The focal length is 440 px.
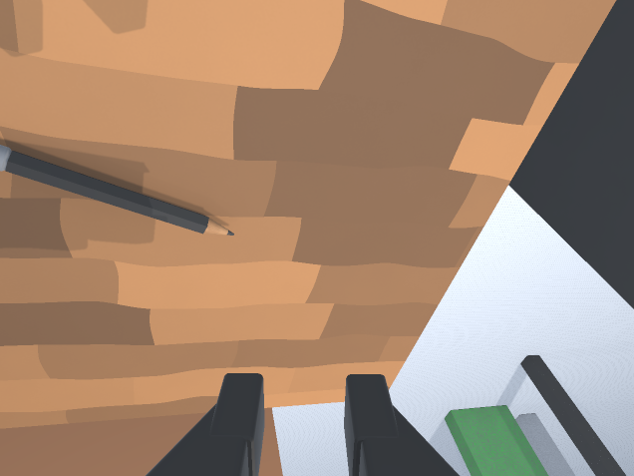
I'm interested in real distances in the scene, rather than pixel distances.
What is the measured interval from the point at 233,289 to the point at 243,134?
7.9 centimetres

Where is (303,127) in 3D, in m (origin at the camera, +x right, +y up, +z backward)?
(-0.005, 0.040, -0.162)

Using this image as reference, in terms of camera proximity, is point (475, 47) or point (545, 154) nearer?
point (475, 47)

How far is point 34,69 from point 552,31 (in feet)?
0.57

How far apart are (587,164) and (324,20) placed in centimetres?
53.4

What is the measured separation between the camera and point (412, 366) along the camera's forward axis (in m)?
1.71

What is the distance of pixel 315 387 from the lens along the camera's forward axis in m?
0.28

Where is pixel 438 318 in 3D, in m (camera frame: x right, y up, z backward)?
(0.422, -0.283, -1.540)

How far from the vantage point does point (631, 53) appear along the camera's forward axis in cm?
51.1

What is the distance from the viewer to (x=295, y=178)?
17.5 centimetres

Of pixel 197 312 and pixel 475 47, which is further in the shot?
pixel 197 312

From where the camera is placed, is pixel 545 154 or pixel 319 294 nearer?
pixel 319 294

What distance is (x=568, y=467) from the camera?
6.781 feet

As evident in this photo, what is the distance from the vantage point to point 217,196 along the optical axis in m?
0.17

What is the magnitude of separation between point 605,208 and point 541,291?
1164mm

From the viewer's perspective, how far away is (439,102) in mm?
168

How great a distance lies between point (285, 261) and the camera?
0.664ft

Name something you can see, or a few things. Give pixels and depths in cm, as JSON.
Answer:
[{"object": "pencil", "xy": [91, 188], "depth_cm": 15.0}]
